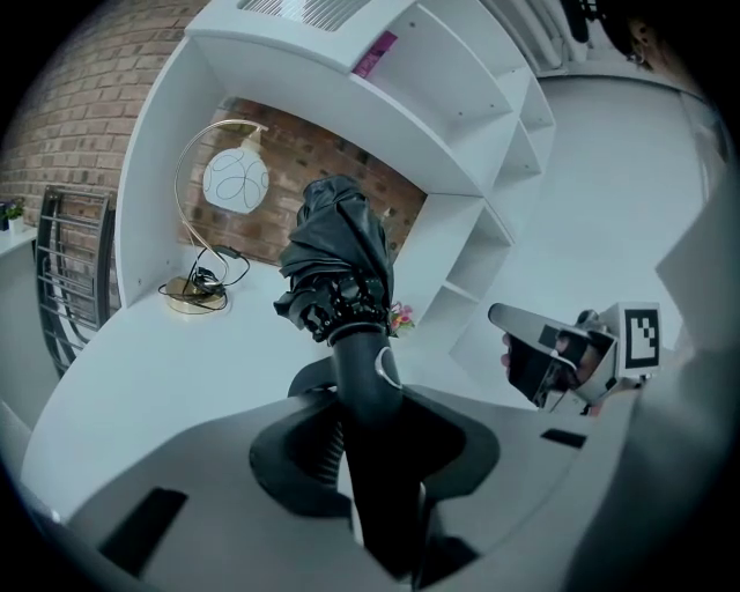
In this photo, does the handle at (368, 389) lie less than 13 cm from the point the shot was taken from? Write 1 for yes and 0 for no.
1
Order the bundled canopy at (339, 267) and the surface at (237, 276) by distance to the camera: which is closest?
the bundled canopy at (339, 267)
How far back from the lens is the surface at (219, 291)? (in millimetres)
343 mm
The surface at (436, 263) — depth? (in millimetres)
479 mm
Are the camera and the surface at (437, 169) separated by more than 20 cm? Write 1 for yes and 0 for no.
1
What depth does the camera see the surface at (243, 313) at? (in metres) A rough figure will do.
0.36 m
